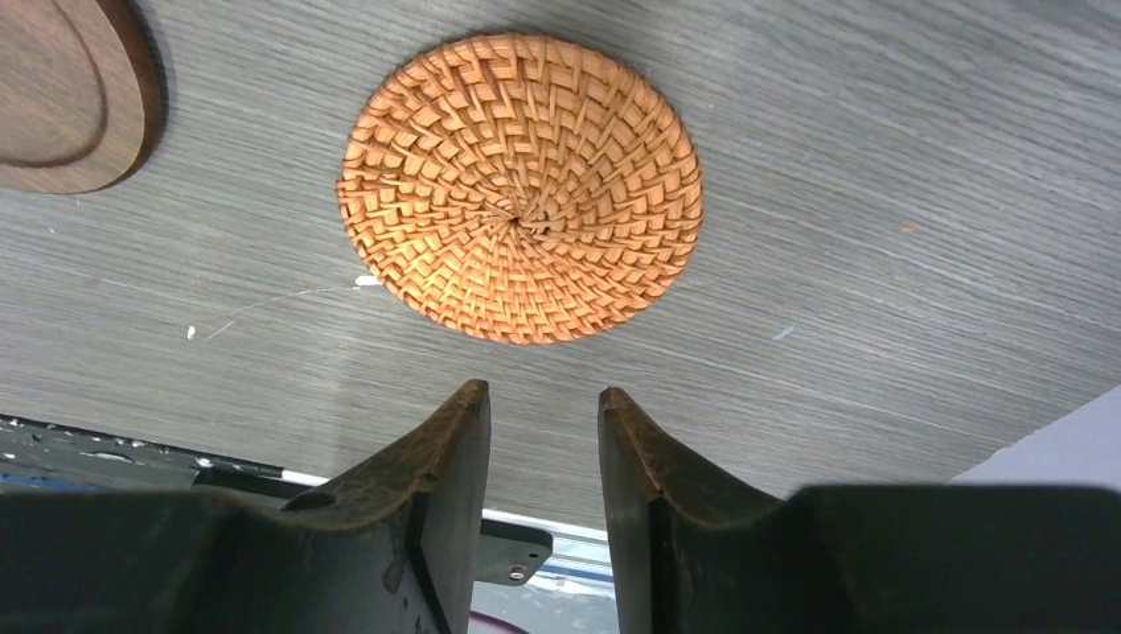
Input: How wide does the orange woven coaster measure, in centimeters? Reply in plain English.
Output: The real-world width of the orange woven coaster is close to 10.2 cm.
